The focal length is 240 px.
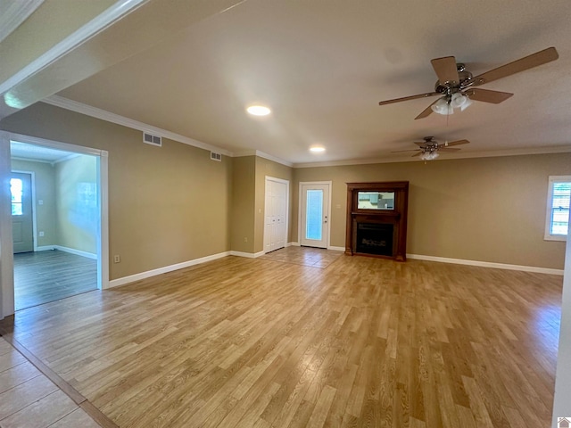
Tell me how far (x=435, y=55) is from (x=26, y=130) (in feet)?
14.3

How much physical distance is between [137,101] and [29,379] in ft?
9.58

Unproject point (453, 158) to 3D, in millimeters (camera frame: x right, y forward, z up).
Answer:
(3953, 5711, 1311)

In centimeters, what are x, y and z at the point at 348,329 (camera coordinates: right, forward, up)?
(69, 265, -126)

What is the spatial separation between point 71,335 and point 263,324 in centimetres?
190

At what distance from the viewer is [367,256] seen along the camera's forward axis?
6320mm

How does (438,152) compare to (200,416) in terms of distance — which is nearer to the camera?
(200,416)

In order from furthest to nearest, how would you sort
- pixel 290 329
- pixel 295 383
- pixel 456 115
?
pixel 456 115 > pixel 290 329 > pixel 295 383

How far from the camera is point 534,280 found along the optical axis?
14.9ft

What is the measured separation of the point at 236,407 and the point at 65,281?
406cm

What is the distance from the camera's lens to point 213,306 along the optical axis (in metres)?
3.16

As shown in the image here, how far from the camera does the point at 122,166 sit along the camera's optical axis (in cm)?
378

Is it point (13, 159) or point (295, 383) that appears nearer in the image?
point (295, 383)

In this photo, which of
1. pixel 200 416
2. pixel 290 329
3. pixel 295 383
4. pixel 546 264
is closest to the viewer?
pixel 200 416

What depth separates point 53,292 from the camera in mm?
3521

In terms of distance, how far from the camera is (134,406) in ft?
5.27

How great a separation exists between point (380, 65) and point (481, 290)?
12.9 ft

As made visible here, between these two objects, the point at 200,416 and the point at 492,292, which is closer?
the point at 200,416

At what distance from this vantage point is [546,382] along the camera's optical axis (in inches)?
74.2

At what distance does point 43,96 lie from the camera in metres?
1.88

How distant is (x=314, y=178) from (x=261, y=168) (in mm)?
1967

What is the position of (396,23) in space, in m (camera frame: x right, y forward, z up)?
(0.76, 1.65, 1.29)

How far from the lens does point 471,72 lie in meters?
2.25
